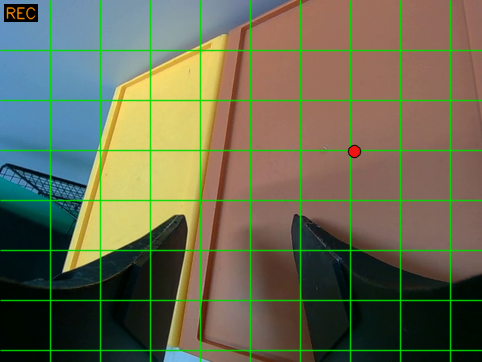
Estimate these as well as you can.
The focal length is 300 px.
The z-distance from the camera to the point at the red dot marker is 16.2 centimeters.
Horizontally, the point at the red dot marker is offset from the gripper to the right.
